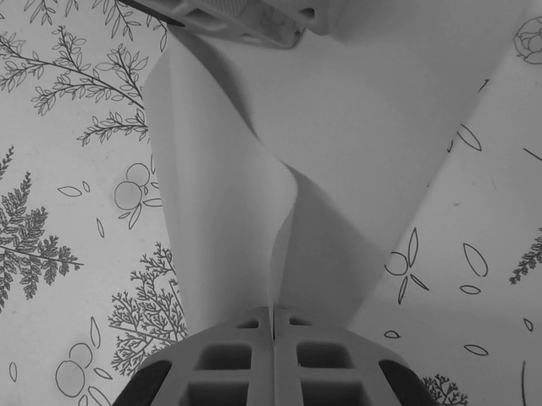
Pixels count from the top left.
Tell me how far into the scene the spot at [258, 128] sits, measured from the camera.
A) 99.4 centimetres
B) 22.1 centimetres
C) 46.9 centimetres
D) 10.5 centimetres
D
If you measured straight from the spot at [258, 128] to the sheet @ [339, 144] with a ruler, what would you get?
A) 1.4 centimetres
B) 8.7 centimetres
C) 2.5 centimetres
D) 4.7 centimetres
C
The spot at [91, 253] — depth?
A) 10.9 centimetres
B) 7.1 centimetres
A
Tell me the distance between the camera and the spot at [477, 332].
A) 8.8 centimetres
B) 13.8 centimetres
A
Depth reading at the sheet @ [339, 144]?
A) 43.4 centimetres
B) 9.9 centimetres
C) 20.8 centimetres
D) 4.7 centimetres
B
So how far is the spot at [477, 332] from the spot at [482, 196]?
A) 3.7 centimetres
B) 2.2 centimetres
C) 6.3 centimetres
A
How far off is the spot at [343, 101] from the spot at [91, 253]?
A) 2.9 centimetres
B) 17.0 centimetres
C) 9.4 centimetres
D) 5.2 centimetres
C
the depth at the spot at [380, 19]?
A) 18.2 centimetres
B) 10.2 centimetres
B
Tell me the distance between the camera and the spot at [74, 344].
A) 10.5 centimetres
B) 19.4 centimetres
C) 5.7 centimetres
A
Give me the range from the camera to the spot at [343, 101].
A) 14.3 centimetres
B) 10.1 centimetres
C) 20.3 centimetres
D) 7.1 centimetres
B
